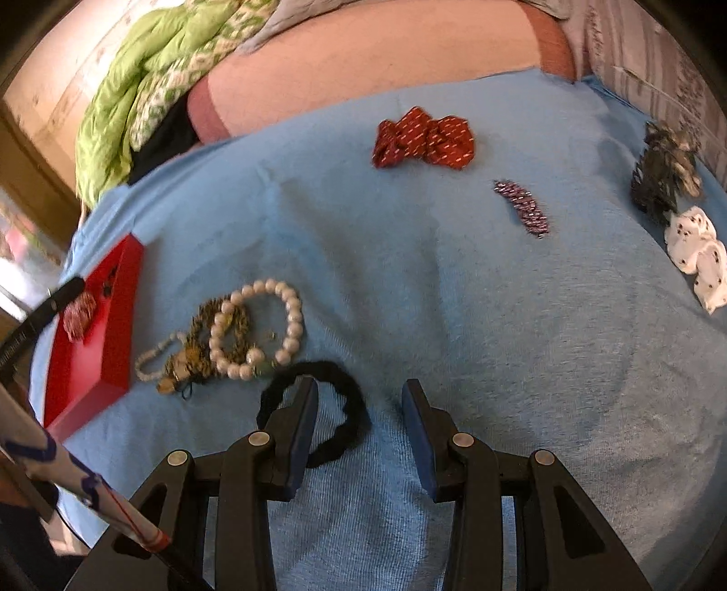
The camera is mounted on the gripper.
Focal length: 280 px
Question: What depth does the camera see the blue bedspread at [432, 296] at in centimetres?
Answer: 15.0 cm.

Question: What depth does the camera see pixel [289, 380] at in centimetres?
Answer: 14.6 cm.

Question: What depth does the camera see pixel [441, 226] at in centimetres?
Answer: 17.2 cm.

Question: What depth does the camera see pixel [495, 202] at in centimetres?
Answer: 16.9 cm.

